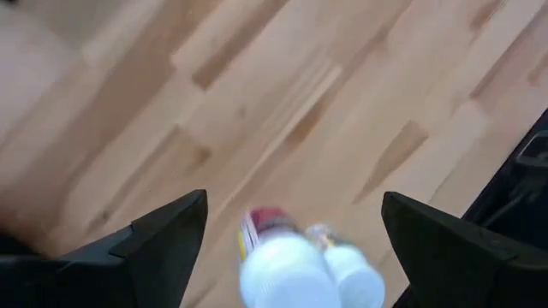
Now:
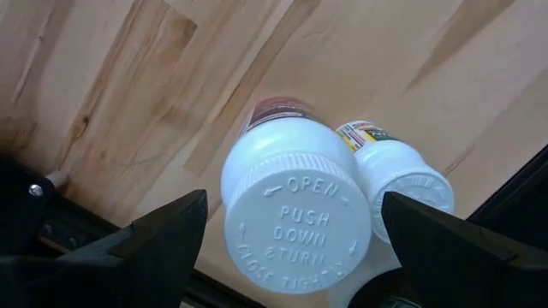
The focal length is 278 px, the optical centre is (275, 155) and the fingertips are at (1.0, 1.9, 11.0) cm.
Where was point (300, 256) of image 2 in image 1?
out of view
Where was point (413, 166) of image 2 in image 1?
[360, 266]
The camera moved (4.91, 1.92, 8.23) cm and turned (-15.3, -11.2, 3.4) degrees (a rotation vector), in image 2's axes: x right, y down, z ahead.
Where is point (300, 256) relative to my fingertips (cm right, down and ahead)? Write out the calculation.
In image 1: out of view, so can't triangulate
Depth by eye ≈ 12.9 cm
Right of the camera = (x - centre x) × depth / focal length = (300 - 275) × 12.9 / 278 = 1.2 cm
Down from the camera = (y - centre y) × depth / focal length = (256 - 155) × 12.9 / 278 = 4.7 cm
From the fingertips = (right, down, depth) - fingertips = (1.2, 4.7, 12.9) - (1.0, 1.9, 11.0) = (0.2, 2.8, 1.9) cm
If I closed now, would that point be between the fingertips? no
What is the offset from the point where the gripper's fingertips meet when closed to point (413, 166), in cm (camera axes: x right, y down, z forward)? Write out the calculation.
In image 1: (360, 266)
Lens distortion: small
With the camera's turn undone = (360, 266) rotated by (15.3, 11.2, -3.4) degrees = (421, 185)
Parallax in y = 185 - 166 = 19 px
Pixels from centre = 185 - 155 = 30 px
Depth = (focal length × move down - pixels from centre × move ahead) / parallax = (278 × 1.92 - 30 × 8.23) / 19 = (533.76 - 246.9) / 19 = 286.86 / 19 = 15.1 cm
Right of the camera = (x - centre x) × depth / focal length = (413 - 275) × 15.1 / 278 = 7.5 cm
Down from the camera = (y - centre y) × depth / focal length = (166 - 155) × 15.1 / 278 = 0.6 cm
From the fingertips = (right, down, depth) - fingertips = (7.5, 0.6, 15.1) - (1.0, 1.9, 11.0) = (6.5, -1.3, 4.1) cm
If I closed now, would that point be between the fingertips? no
